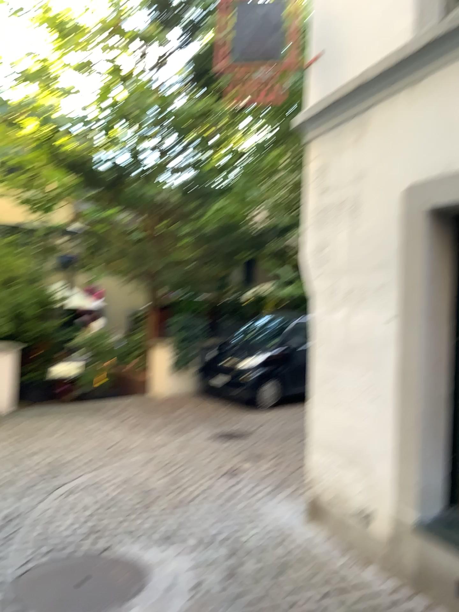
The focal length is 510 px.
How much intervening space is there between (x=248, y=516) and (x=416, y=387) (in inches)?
64.2

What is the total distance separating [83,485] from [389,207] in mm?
3241

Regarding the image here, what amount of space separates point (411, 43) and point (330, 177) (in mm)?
1030

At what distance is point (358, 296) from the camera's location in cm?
322

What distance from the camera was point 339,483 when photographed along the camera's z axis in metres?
3.34

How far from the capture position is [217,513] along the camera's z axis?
3643 millimetres

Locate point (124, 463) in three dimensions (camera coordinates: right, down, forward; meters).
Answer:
(-0.98, 1.55, 4.81)

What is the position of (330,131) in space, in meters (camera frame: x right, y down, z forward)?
(0.71, -1.17, 3.57)

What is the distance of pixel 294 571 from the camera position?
9.12ft

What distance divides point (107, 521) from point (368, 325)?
2215mm

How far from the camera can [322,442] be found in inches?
139

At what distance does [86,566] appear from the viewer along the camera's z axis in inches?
114

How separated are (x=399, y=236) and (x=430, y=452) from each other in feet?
3.81

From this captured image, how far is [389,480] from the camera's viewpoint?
2877mm

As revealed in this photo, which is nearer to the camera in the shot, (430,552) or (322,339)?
(430,552)

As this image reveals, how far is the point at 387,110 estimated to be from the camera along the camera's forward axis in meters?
3.02

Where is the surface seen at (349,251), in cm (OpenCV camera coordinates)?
(79, -31, 333)

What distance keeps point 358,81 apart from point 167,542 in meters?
3.11

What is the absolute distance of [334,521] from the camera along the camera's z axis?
133 inches
